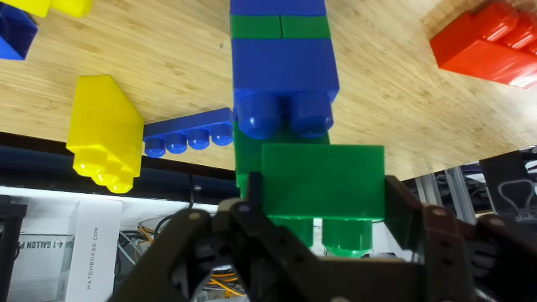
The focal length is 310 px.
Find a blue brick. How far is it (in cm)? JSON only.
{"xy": [286, 83], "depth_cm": 18.3}
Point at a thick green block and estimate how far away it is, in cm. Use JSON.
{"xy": [323, 178], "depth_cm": 15.3}
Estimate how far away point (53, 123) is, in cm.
37.9
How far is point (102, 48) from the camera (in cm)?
26.6
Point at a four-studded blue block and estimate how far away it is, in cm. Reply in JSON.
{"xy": [168, 134], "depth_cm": 38.9}
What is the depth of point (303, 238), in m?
0.158
